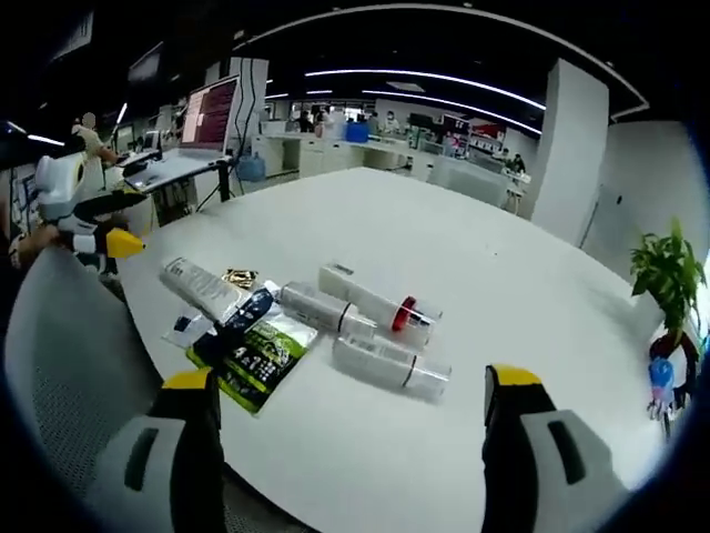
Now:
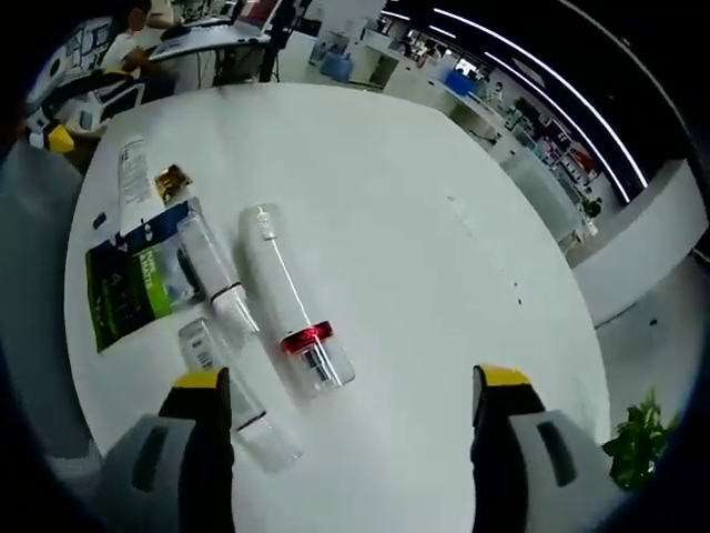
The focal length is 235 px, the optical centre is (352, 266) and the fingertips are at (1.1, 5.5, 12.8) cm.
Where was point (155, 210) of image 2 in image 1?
[243, 297]
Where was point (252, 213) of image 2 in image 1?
[327, 269]
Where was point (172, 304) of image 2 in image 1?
[304, 346]
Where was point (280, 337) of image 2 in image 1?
[388, 325]
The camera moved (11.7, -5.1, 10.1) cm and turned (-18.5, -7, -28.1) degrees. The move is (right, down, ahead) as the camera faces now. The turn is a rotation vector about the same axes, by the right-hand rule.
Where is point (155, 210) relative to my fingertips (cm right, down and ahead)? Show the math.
Match in image 1: (243, 297)
Lens distortion: too large to triangulate
Depth by eye ≈ 17.2 cm
Right of the camera ≈ -20.3 cm
Down from the camera ≈ -5.7 cm
Offset = (right, down, depth) - fingertips = (-20.3, -5.7, 17.2) - (1.1, 5.5, 12.8) = (-21.4, -11.2, 4.4) cm
Between the fingers? no
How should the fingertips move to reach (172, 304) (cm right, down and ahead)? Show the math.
Match in image 1: (304, 346)
Lens distortion: too large to triangulate
Depth by eye ≈ 15.0 cm
Right of the camera ≈ -15.0 cm
Down from the camera ≈ 3.2 cm
Offset = (right, down, depth) - fingertips = (-15.0, 3.2, 15.0) - (1.1, 5.5, 12.8) = (-16.1, -2.3, 2.2) cm
Between the fingers? no
